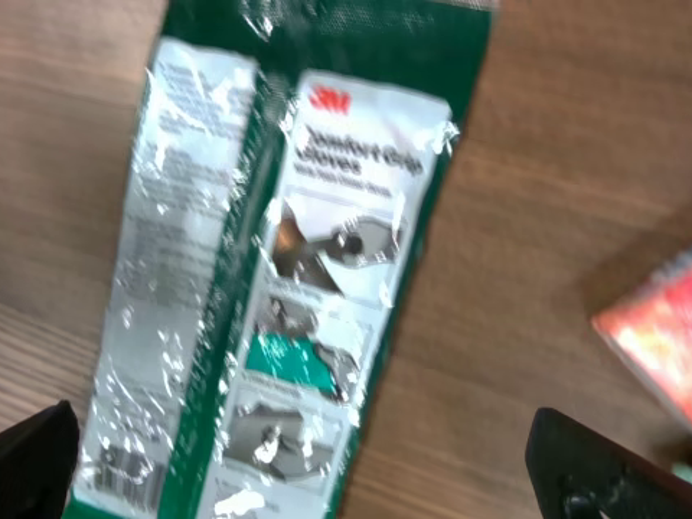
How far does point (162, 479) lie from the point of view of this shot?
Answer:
~232 millimeters.
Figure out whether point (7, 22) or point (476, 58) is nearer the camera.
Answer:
Point (476, 58).
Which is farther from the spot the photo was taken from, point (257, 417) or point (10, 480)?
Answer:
Point (257, 417).
